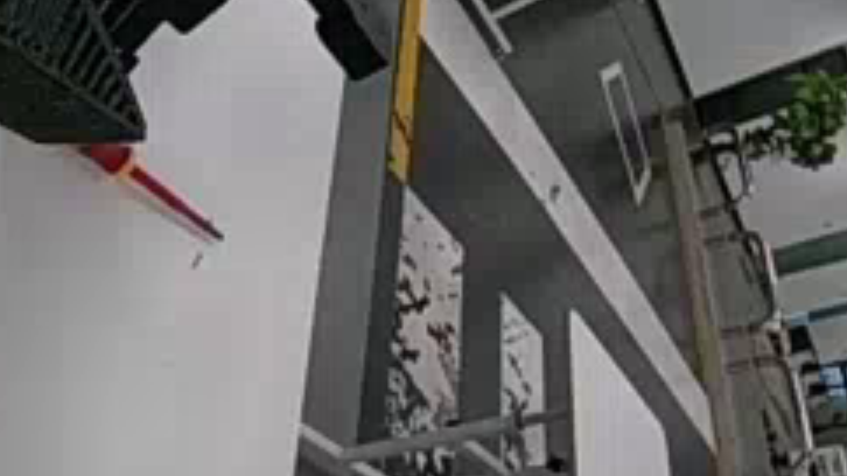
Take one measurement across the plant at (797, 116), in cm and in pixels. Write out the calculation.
Physical span ≈ 86.3 cm
Edges: (787, 160), (808, 75)
Span in the image = sqrt((808 - 787)^2 + (160 - 75)^2) = 88 px
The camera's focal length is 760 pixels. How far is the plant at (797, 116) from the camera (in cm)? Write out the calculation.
Distance = focal length * physical span / span in the image = 760 * 86.3 / 88 = 745.3 cm
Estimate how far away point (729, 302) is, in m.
7.57
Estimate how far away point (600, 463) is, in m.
1.34
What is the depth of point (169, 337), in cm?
55.7
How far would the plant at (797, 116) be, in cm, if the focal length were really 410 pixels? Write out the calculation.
Distance = focal length * physical span / span in the image = 410 * 86.3 / 88 = 402.1 cm
